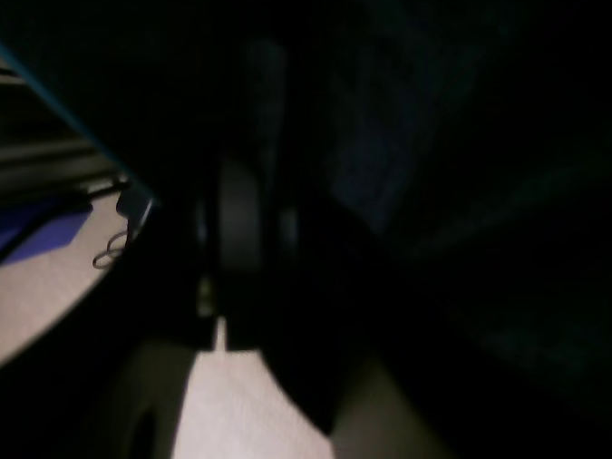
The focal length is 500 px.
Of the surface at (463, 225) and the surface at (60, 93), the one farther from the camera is the surface at (60, 93).
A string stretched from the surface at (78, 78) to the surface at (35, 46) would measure 1.8 centimetres.
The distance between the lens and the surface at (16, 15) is 14.7 centimetres.
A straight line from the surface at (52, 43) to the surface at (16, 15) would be 1.6 centimetres long.
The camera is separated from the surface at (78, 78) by 14.9 centimetres.
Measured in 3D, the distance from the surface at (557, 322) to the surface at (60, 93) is 15.7 centimetres.
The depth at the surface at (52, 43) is 14.7 centimetres.
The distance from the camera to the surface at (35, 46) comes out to 14.9 centimetres.
